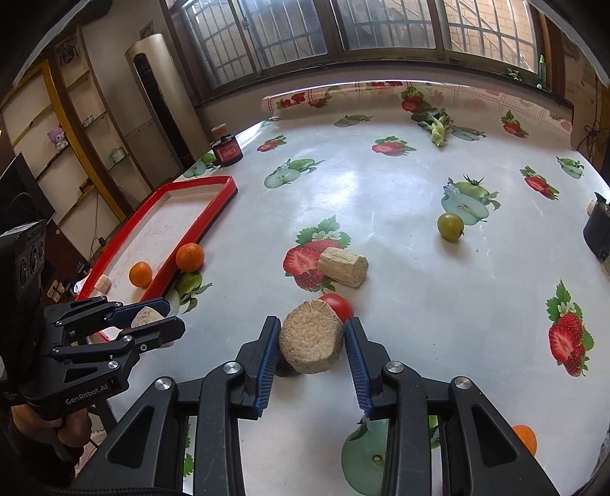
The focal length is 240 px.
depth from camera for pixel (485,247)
0.184 metres.
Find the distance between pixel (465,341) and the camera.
0.140 metres.
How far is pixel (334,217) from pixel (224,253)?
0.135 metres.
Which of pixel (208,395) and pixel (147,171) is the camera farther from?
Pixel (147,171).
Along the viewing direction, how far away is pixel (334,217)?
0.258 metres.
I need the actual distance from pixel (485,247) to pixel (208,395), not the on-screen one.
0.246 metres.
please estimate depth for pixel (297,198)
0.301 metres.
